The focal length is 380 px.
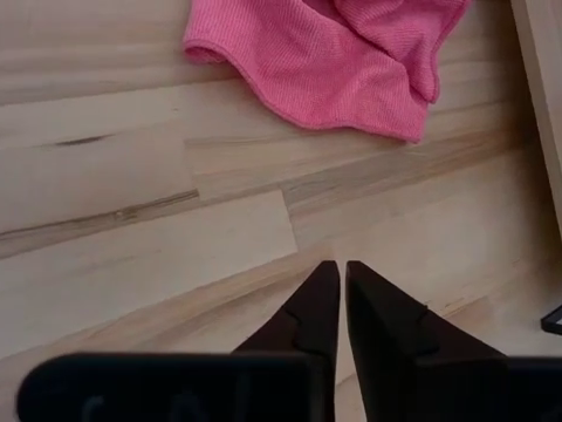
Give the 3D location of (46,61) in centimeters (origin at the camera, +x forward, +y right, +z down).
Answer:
(19.3, -11.5, -7.3)

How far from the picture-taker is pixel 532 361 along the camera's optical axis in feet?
0.109

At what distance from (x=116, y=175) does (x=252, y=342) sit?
168 millimetres

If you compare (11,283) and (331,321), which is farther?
(11,283)

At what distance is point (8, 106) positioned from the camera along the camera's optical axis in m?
0.186

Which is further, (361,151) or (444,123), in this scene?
(444,123)

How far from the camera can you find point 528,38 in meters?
0.299

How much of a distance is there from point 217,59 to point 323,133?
0.270 feet

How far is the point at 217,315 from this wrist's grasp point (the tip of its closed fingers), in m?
0.131

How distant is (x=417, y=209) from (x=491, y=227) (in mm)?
89

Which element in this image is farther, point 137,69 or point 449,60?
point 449,60

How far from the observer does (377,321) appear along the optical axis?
7.1cm

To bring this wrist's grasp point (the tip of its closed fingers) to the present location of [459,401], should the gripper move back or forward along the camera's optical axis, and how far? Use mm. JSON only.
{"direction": "back", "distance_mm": 67}

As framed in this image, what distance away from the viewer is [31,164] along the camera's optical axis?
0.618 feet

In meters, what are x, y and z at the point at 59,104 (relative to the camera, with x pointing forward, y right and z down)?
(0.195, -0.109, -0.052)

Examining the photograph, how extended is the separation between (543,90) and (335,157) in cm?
19.5

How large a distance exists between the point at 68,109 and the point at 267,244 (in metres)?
0.127

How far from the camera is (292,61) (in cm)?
23.4

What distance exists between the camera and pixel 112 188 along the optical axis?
0.664 ft

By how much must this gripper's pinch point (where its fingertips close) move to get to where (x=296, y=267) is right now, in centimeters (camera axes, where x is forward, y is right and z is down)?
(13.5, -0.7, 1.6)

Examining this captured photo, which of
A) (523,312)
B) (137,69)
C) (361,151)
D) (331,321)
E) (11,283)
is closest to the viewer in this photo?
(331,321)

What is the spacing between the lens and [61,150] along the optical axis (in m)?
0.194

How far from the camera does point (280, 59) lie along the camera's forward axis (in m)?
0.233

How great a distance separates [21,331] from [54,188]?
68 mm

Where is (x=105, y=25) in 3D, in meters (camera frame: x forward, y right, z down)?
(0.205, -0.091, -0.097)

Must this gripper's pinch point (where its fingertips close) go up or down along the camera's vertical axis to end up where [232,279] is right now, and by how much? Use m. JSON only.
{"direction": "down", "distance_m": 0.020}

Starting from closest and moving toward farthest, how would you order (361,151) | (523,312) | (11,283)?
(11,283)
(361,151)
(523,312)
